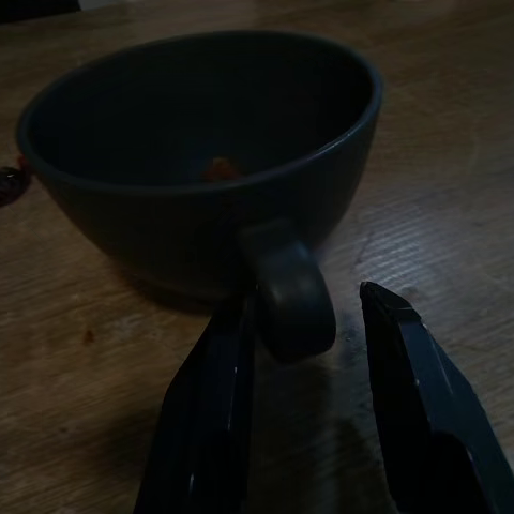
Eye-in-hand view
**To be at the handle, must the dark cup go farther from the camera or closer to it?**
Closer

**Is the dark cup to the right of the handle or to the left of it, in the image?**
Left

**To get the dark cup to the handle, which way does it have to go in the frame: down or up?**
Down

